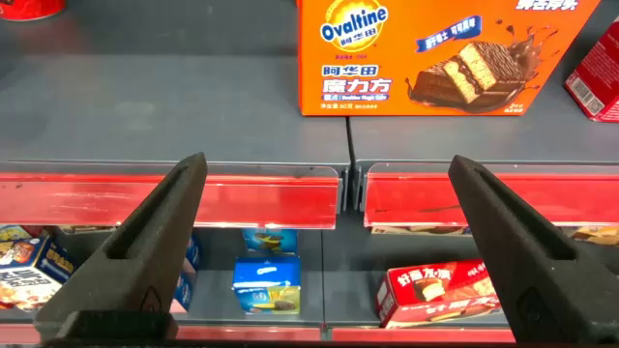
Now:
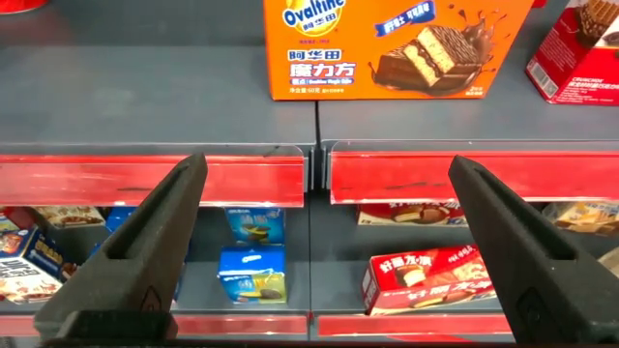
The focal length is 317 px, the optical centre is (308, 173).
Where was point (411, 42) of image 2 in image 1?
[452, 58]
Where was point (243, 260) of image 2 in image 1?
[258, 272]
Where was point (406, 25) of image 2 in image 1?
[449, 41]
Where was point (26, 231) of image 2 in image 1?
[38, 240]
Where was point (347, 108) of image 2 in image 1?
[380, 125]
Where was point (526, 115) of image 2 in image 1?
[570, 134]
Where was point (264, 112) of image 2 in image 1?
[294, 129]
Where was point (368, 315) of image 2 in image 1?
[383, 328]
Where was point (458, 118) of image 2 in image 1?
[498, 137]
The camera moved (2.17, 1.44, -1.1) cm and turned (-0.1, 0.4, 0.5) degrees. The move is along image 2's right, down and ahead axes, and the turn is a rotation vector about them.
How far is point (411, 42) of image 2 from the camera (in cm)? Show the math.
In image 1: (452, 58)
Lens distortion: small
Corrected for the turn = (452, 58) rotated by (0.1, -0.4, -0.5) degrees = (448, 56)
Parallax in x = 448 - 411 = 37 px
Pixels from centre = 448 - 308 = 140 px
Depth = (focal length * move right - pixels from centre * move ahead) / parallax = (317 * 2.17 - 140 * (-1.1)) / 37 = (687.89 - (-154)) / 37 = 841.89 / 37 = 22.8 cm
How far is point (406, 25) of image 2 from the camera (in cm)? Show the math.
In image 1: (449, 41)
Lens distortion: small
Corrected for the turn = (449, 41) rotated by (0.1, -0.4, -0.5) degrees = (445, 40)
Parallax in x = 445 - 406 = 39 px
Pixels from centre = 445 - 308 = 137 px
Depth = (focal length * move right - pixels from centre * move ahead) / parallax = (317 * 2.17 - 137 * (-1.1)) / 39 = (687.89 - (-150.7)) / 39 = 838.59 / 39 = 21.5 cm
